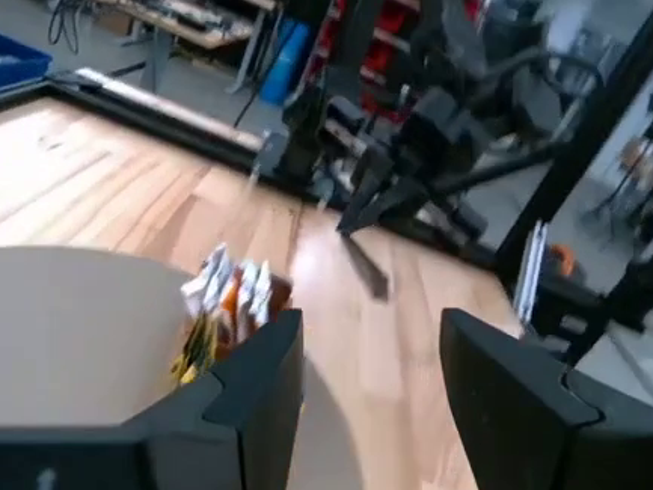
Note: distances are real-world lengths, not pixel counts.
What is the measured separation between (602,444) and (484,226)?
15.15 inches

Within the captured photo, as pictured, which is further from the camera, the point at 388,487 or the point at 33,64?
the point at 33,64

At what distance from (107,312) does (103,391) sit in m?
0.078

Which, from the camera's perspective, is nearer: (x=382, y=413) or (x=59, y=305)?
(x=59, y=305)

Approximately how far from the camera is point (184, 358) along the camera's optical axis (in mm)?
267

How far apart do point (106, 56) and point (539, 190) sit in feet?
11.547

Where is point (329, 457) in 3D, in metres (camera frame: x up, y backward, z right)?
(-0.153, -0.349, 0.002)

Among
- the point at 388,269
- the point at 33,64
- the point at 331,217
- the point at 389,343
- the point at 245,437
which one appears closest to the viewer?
the point at 245,437

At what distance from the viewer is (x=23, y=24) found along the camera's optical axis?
125.92 inches

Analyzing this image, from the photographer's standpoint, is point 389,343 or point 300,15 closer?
point 389,343

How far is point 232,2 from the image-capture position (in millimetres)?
3417

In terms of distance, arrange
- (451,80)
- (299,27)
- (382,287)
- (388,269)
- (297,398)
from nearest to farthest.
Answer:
1. (297,398)
2. (451,80)
3. (382,287)
4. (388,269)
5. (299,27)

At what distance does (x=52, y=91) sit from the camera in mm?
672

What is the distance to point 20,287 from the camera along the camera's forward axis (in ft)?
1.206

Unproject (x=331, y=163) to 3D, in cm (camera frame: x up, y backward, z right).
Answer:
(13.3, -79.9, 0.7)

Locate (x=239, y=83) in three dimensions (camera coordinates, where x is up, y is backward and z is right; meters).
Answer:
(1.266, -3.839, -0.686)

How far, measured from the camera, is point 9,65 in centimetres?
233.7

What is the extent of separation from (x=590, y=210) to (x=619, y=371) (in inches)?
100.21

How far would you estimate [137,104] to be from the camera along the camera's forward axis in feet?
2.445

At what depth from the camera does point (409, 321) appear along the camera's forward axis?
0.555 m

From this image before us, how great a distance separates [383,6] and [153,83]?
1738mm

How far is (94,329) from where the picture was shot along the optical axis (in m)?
0.362

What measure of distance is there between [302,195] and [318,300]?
0.241m
